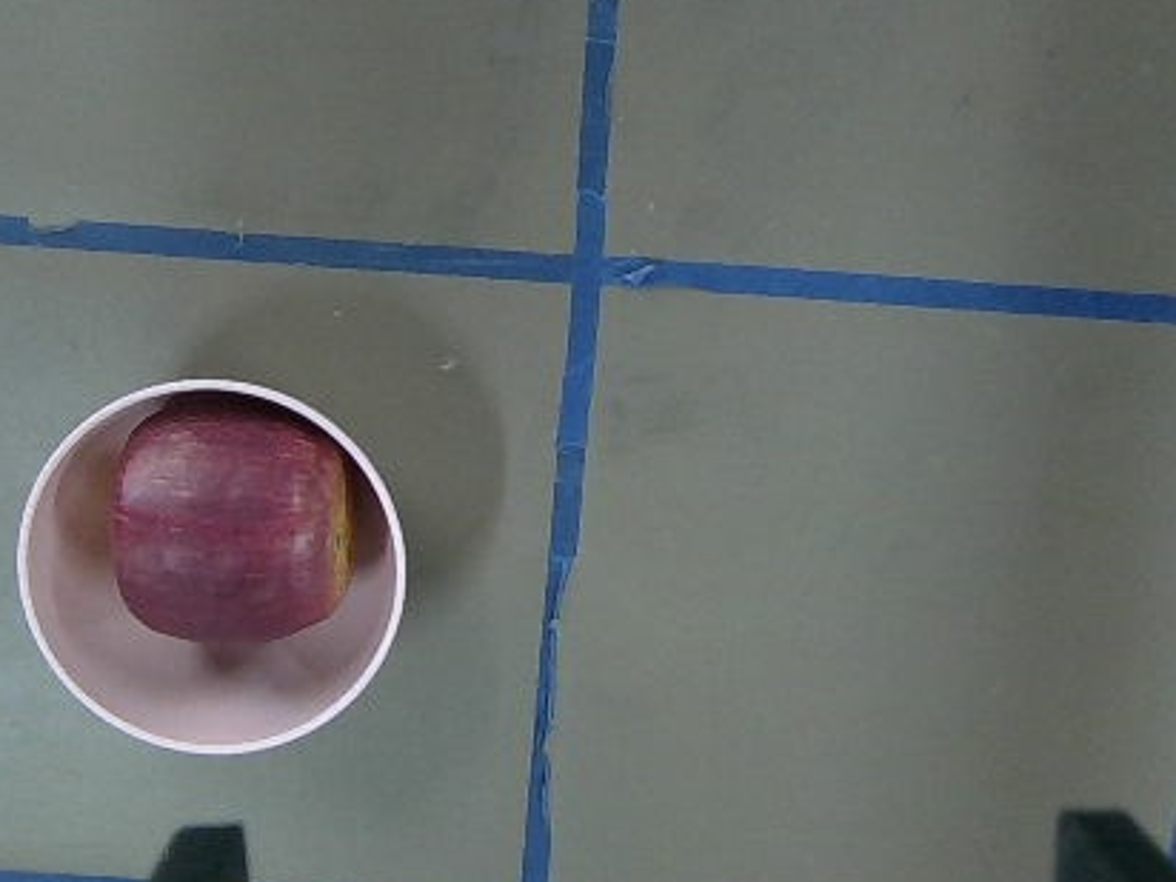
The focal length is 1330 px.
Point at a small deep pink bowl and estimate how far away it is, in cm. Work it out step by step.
Pixel: (181, 695)
Opposite edges: (18, 566), (403, 566)
Size in the image = 403 − 18 = 385 px
Physical size ≈ 11.9 cm
Distance = focal length × physical size / size in the image = 1330 × 11.9 / 385 = 41.1 cm
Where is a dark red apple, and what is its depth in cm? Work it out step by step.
Pixel: (232, 489)
Opposite edges: (231, 398), (231, 640)
Size in the image = 640 − 398 = 242 px
Physical size ≈ 7.5 cm
Distance = focal length × physical size / size in the image = 1330 × 7.5 / 242 = 41.2 cm
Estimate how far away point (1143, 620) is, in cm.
47.0
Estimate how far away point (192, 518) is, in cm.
39.5
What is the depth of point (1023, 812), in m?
0.481
